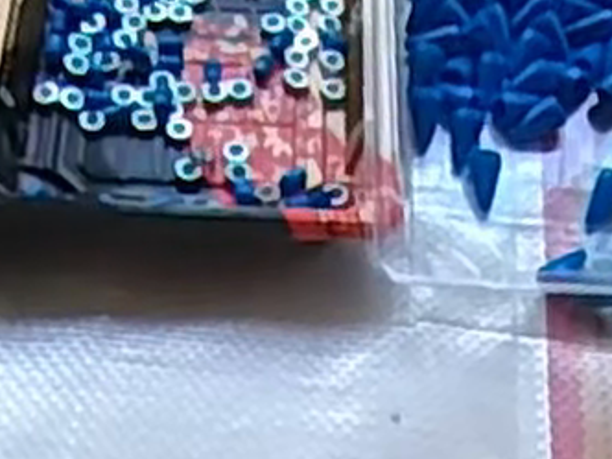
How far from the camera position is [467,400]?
364 millimetres

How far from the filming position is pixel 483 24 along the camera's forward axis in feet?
1.413

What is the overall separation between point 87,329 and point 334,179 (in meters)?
0.080

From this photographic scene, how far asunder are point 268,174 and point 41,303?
71mm

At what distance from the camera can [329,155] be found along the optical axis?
16.03 inches

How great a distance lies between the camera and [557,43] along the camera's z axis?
42.9 cm

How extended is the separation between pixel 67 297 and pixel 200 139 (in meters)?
0.062

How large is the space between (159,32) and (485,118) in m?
0.099

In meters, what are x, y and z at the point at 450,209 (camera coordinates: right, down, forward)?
(0.040, -0.006, 0.399)

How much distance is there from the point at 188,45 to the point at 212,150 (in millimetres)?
40

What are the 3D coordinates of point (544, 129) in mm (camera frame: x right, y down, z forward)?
(68, -28, 412)

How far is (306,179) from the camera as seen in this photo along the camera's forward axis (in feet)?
1.314

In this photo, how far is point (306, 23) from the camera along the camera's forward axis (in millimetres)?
435

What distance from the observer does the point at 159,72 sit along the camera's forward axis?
0.419 meters

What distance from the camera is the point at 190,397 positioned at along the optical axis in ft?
1.179

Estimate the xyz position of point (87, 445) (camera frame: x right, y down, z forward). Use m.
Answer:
(-0.051, 0.051, 0.351)

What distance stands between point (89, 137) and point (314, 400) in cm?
10.0

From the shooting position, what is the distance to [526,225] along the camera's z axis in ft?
1.303
